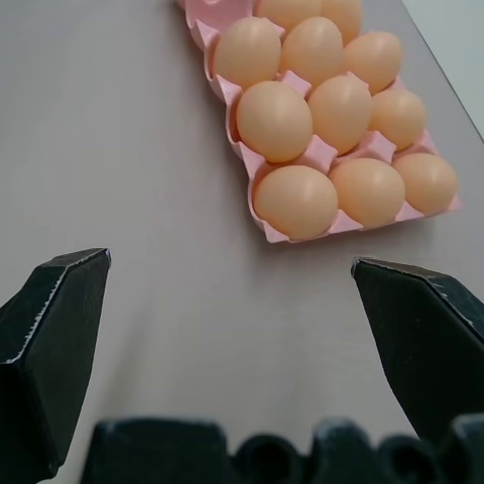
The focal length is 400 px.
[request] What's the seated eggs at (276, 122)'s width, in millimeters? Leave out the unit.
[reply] 46
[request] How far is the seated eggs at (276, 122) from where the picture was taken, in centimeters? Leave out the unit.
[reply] 21.0
